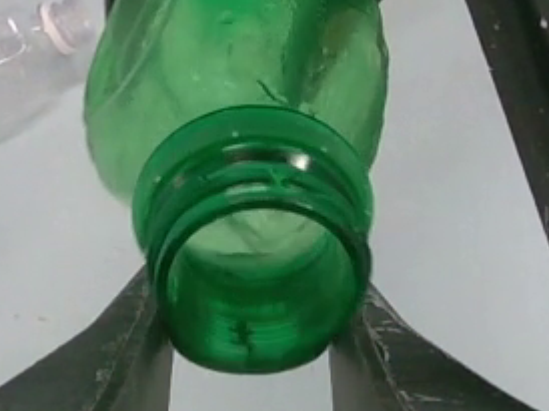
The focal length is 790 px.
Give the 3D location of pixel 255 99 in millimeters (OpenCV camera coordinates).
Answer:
(-3, -15, 112)

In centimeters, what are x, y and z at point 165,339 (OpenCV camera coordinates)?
(-1.8, 2.2, 13.0)

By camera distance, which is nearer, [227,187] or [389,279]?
[227,187]

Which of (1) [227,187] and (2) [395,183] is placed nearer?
(1) [227,187]

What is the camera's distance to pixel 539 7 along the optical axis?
0.420 m

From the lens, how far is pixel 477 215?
0.412m

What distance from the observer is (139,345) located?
0.104 metres

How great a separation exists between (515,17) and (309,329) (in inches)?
13.96

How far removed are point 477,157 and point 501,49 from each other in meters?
0.063

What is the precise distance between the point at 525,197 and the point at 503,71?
7.1 cm

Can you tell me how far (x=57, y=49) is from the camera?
18.33 inches

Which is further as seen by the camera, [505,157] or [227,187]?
[505,157]

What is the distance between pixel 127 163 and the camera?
0.131 metres

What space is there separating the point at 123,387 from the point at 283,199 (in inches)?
1.20

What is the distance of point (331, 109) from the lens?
0.395ft

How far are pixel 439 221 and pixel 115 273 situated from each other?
18.4cm

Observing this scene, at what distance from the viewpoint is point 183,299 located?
0.399ft

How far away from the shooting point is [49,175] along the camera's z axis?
469mm

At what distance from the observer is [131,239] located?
0.451 meters

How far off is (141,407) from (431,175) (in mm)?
333

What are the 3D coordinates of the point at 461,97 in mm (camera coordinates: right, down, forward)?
(101, -59, 424)
